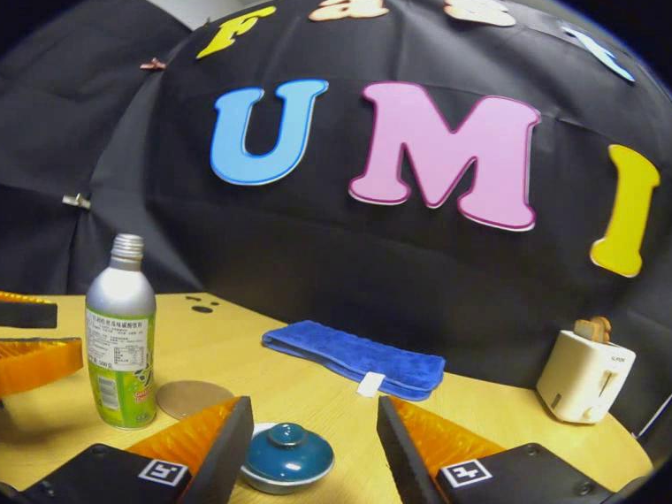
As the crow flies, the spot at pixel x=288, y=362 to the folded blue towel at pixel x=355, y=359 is 126 mm.
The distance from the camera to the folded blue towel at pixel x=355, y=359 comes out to 495 mm.
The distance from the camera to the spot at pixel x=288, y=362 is 471 mm.
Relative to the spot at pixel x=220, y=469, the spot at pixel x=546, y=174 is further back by 356 mm.
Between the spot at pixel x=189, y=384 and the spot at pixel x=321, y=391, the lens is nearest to the spot at pixel x=189, y=384.
